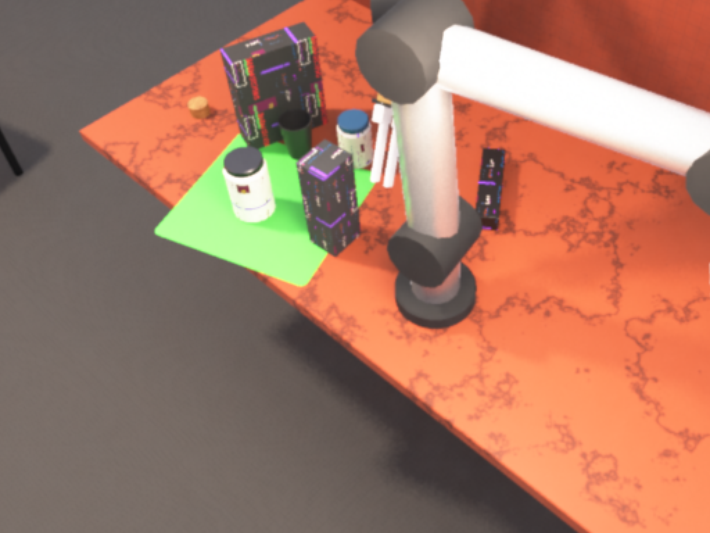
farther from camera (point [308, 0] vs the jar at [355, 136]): point [308, 0]
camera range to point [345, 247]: 1.55 metres
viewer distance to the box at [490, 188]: 1.57 metres
